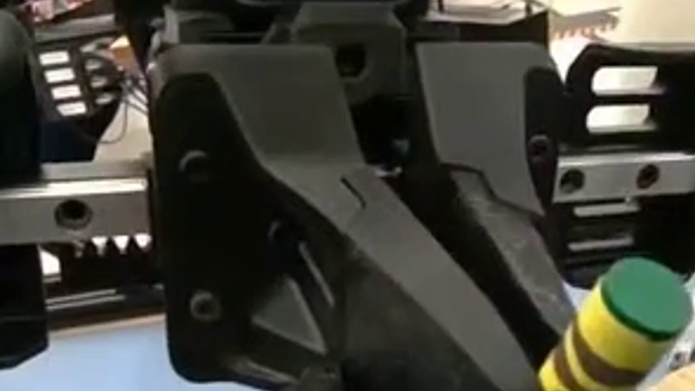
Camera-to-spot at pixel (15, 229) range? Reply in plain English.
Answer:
The camera is 13.2 centimeters from the spot at pixel (15, 229).
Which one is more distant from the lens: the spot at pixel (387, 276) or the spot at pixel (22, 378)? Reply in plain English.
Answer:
The spot at pixel (22, 378).
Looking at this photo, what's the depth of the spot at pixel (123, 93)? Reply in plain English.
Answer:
197.0 centimeters or so.
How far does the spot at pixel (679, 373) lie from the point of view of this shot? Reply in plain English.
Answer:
Somewhere near 41.2 centimeters.
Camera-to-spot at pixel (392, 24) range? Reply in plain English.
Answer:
I'd say 15.1 centimeters.
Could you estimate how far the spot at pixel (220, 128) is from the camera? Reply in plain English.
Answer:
I'd say 12.3 centimeters.
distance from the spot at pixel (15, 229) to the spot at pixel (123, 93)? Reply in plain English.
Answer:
It comes to 192.2 centimeters.
